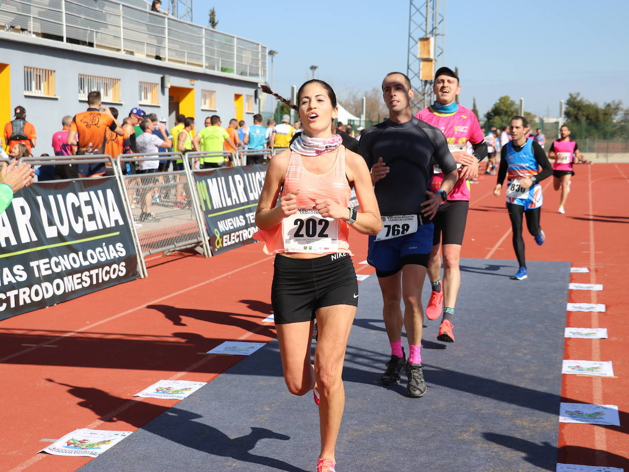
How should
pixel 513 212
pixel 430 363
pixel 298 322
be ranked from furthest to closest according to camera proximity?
pixel 513 212, pixel 430 363, pixel 298 322

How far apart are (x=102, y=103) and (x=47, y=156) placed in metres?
13.0

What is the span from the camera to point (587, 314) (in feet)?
26.2

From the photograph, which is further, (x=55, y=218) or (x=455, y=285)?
(x=55, y=218)

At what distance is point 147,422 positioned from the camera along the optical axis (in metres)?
4.87

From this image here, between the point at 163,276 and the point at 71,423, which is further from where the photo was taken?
the point at 163,276

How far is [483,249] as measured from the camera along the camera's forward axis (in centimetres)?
1319

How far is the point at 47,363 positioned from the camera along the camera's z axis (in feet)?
20.7

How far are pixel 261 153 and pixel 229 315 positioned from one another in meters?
8.12

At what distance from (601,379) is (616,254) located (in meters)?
7.27

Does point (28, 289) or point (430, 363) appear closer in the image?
point (430, 363)

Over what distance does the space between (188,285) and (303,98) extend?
20.3ft

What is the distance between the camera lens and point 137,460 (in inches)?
167

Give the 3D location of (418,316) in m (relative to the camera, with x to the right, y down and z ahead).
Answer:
(0.76, 0.59, 5.51)

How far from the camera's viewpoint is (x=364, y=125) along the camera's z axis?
4758 centimetres

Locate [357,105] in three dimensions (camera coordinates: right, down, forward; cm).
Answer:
(449, -1364, 7893)

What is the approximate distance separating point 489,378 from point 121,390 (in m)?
2.78

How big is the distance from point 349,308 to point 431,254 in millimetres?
3249

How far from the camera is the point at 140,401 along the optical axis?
531cm

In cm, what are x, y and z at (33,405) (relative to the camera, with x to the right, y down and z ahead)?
(-194, 117, 525)

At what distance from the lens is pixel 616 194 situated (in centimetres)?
2610

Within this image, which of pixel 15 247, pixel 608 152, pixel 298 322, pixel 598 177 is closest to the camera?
pixel 298 322

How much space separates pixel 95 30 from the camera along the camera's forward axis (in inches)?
846
